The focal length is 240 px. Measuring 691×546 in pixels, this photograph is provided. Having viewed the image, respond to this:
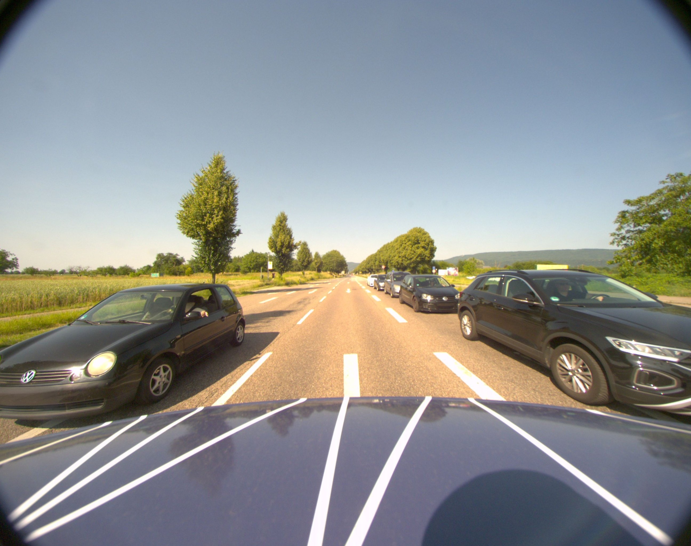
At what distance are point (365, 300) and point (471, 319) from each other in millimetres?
9677

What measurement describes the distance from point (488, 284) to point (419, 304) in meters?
4.14

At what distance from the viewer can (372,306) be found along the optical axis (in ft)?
38.5

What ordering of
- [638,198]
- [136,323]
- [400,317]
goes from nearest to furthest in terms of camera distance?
[136,323], [400,317], [638,198]

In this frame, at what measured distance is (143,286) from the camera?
65.3ft

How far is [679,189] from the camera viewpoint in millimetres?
20448

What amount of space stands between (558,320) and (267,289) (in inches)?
1070

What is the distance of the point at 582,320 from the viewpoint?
3136 millimetres

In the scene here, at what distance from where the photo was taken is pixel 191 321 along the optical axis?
13.7 feet

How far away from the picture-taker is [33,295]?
12645 millimetres

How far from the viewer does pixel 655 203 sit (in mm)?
21186

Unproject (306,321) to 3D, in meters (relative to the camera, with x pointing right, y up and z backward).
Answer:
(-1.40, -1.62, -8.52)

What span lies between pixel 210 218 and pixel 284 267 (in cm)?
2127

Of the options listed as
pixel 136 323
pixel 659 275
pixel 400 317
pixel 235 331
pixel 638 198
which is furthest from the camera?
pixel 638 198

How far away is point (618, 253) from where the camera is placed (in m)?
23.8

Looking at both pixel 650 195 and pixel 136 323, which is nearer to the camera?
pixel 136 323

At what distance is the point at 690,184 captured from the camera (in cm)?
2190

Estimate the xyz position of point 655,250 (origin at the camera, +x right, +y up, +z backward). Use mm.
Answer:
(26611, 2183, -20944)

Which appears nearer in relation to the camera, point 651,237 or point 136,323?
point 136,323

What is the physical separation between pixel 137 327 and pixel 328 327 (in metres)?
4.62

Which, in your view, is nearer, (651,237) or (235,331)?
(235,331)

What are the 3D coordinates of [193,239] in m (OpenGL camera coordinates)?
(-11.66, 2.76, -18.42)

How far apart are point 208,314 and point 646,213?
35.8 metres
